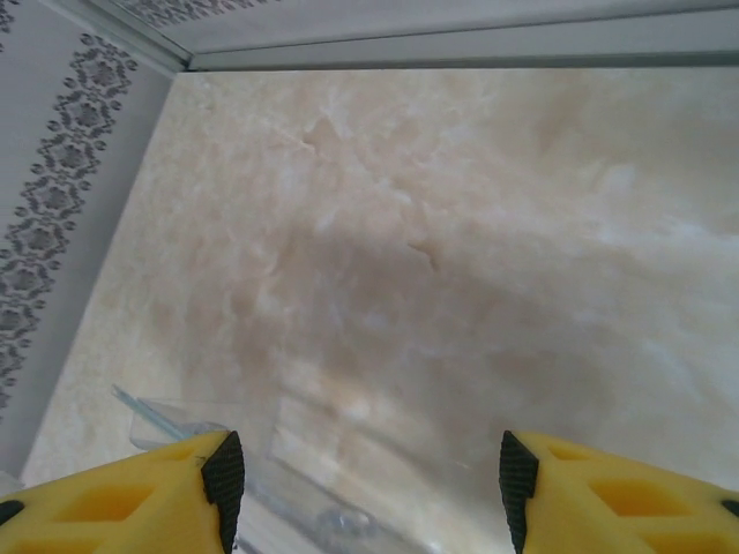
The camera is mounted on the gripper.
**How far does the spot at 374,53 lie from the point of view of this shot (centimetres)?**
About 33.9 cm

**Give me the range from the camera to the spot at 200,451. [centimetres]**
About 7.9 cm

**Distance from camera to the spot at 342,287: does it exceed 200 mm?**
Yes

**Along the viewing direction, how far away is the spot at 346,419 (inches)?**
About 10.8 in

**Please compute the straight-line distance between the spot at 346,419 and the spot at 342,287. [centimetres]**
About 8.4 cm

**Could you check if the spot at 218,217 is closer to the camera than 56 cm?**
Yes

